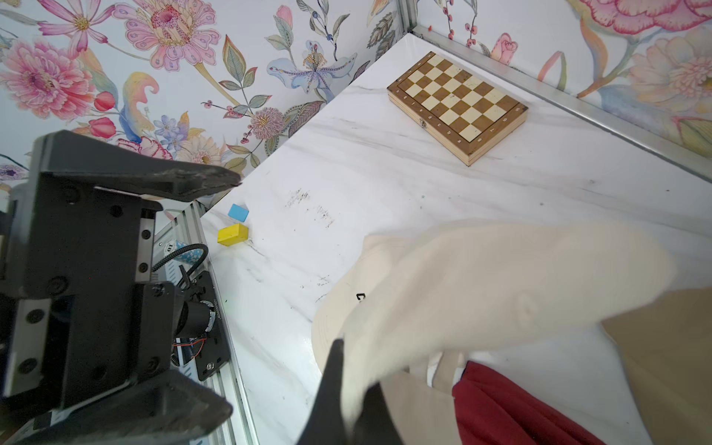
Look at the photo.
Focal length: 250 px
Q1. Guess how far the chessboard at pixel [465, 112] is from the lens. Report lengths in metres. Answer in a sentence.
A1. The distance from the camera to the chessboard at pixel [465, 112] is 0.439 m.

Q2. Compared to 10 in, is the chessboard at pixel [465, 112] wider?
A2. No

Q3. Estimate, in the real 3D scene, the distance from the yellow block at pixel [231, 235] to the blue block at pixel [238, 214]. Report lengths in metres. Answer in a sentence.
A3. The distance from the yellow block at pixel [231, 235] to the blue block at pixel [238, 214] is 0.060 m.

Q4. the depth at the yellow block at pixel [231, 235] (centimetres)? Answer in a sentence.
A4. Seen from the camera, the yellow block at pixel [231, 235] lies at a depth of 54.9 cm.

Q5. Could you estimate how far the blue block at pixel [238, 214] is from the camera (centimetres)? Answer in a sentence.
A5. The camera is separated from the blue block at pixel [238, 214] by 58.9 cm.

